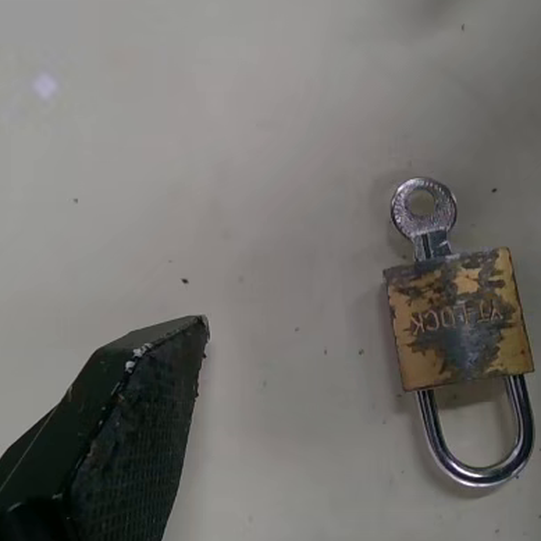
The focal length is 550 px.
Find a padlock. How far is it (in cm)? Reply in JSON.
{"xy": [458, 317], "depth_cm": 9.6}
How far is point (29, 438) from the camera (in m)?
0.06
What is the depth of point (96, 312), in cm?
11.0
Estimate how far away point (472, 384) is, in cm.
10.2
